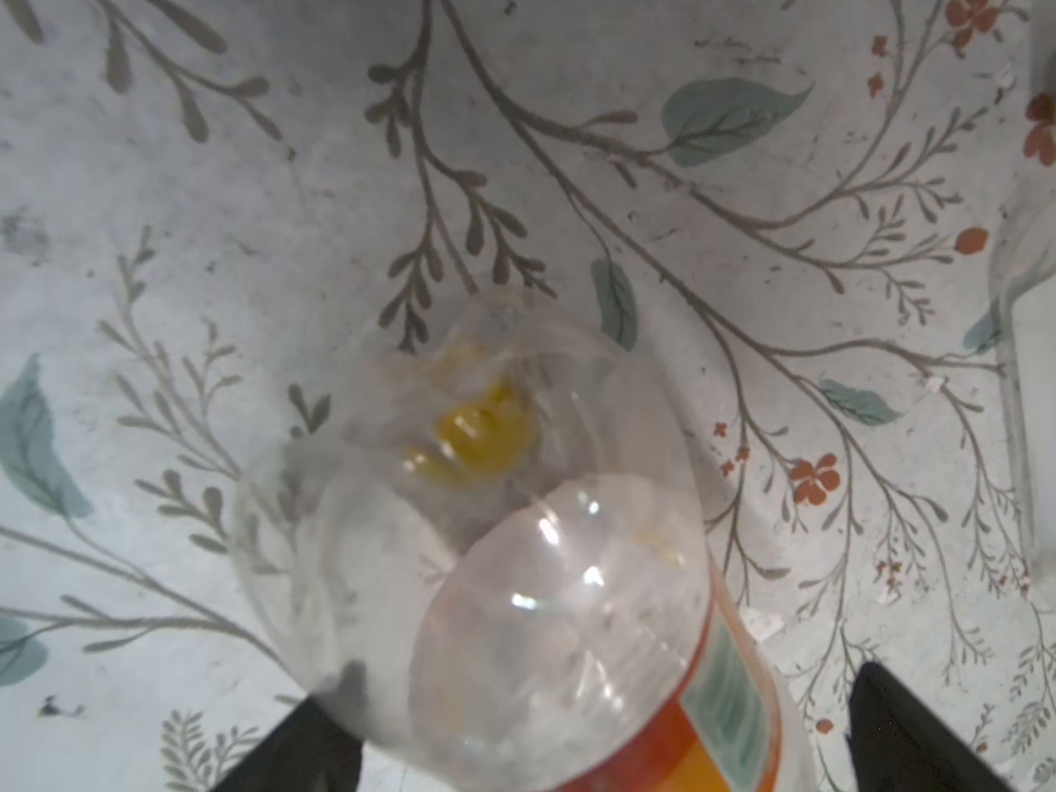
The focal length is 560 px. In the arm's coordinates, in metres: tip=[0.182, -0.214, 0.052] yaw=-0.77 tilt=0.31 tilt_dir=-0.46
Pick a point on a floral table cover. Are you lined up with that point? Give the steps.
Floral table cover: at (197, 123)
Where the gripper would land: (546, 543)
Error right in the image ≈ -0.052 m
Error up in the image ≈ 0.085 m
Image right, in the arm's axes = (cos(yaw), sin(yaw)) = (cos(-0.77), sin(-0.77)) = (0.718, -0.696)
Image up, in the arm's axes = (-sin(yaw), cos(yaw)) = (0.696, 0.718)
Move = error right × image right + error up × image up = -0.052 × (0.718, -0.696) + 0.085 × (0.696, 0.718) = (0.022, 0.097) m
New position = tip + move = (0.182, -0.214) + (0.022, 0.097) = (0.204, -0.117) m
Length of the move = √(0.022² + 0.097²) = 0.099 m
Lined up (within 0.02 m)? 0.099 ≥ 0.02, so no
